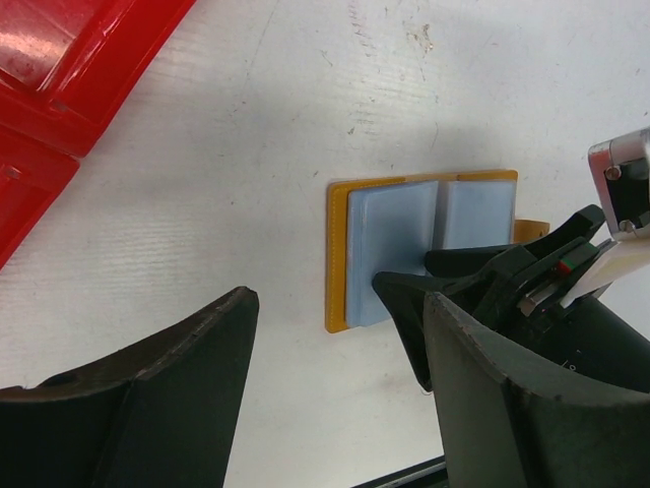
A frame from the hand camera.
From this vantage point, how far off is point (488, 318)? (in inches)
7.7 in

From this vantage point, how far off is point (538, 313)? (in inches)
7.1 in

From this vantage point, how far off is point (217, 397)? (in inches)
4.4 in

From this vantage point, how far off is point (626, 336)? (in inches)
7.4 in

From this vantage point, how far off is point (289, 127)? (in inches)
9.9 in

